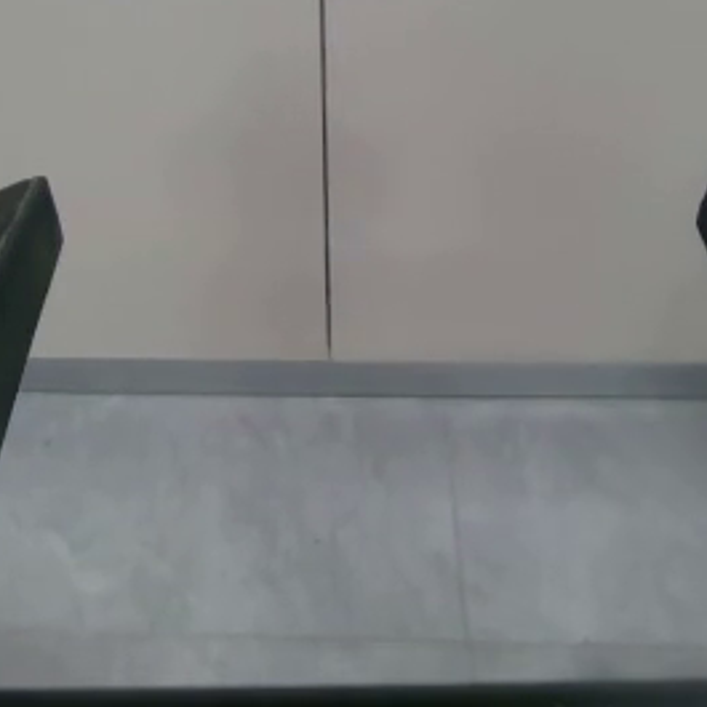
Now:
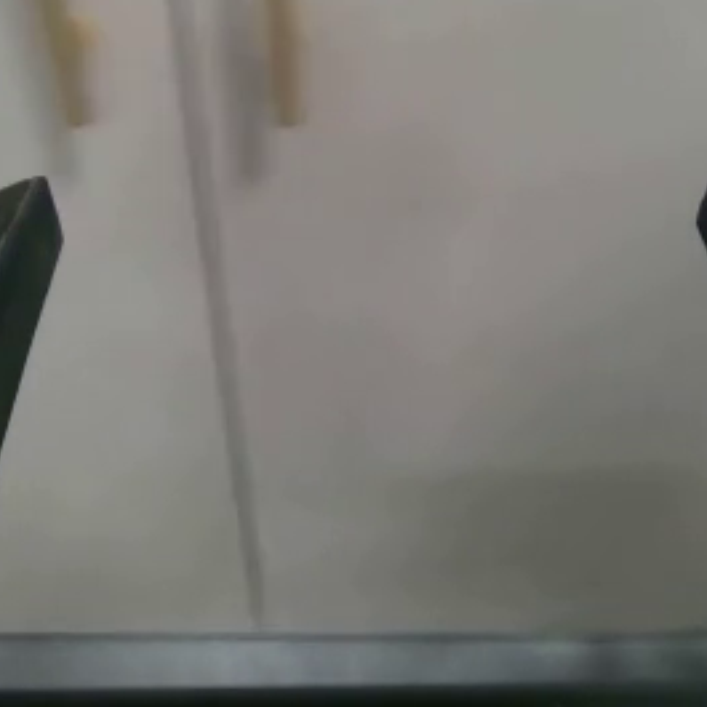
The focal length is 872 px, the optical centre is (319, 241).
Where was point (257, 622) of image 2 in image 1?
[334, 350]
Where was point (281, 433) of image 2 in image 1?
[367, 162]
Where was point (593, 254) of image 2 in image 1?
[579, 12]
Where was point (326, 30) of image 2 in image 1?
out of view
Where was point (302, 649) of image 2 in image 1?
[362, 399]
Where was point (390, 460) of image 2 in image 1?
[441, 188]
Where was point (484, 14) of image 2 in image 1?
out of view
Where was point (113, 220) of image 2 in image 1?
out of view
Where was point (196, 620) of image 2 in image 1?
[289, 347]
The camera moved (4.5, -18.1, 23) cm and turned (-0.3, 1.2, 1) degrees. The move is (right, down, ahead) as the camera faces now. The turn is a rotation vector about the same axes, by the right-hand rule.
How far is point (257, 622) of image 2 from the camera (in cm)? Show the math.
Match in image 1: (334, 350)
Lens distortion: small
Without the rotation = (334, 350) rotated by (0.3, -1.2, -1) degrees = (318, 345)
Shift in y = 345 − 622 = -277 px
Pixels from centre = 345 − 241 = 104 px
Depth = (focal length × move down − pixels from centre × move ahead) ÷ shift = (872 × (-18.1) − 104 × 23) ÷ (-277) = (-15783.2 − 2392) ÷ (-277) = -18175.2 ÷ (-277) = 65.6 cm
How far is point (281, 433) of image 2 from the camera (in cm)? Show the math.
Match in image 1: (367, 162)
Lens distortion: small
Without the rotation = (367, 162) rotated by (0.3, -1.2, -1) degrees = (347, 157)
Shift in y = 157 − 433 = -276 px
Pixels from centre = 157 − 241 = -84 px
Depth = (focal length × move down − pixels from centre × move ahead) ÷ shift = (872 × (-18.1) − (-84) × 23) ÷ (-276) = (-15783.2 − (-1932)) ÷ (-276) = -13851.2 ÷ (-276) = 50.2 cm
